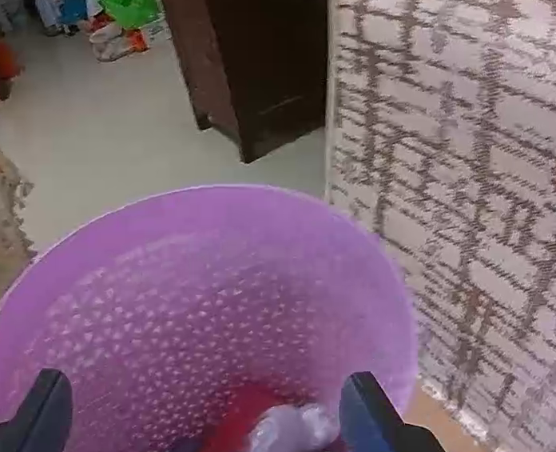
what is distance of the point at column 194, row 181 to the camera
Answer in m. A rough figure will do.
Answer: Looks like 1.68 m.
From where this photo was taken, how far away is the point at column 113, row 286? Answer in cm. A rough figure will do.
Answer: 29 cm or so.
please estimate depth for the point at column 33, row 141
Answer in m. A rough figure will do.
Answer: About 2.16 m from the camera.
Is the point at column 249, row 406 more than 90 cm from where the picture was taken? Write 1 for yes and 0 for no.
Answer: 0
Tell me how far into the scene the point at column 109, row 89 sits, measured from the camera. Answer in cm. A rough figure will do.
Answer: 245 cm from the camera.
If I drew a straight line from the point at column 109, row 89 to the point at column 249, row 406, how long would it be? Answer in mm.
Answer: 2416 mm or so.
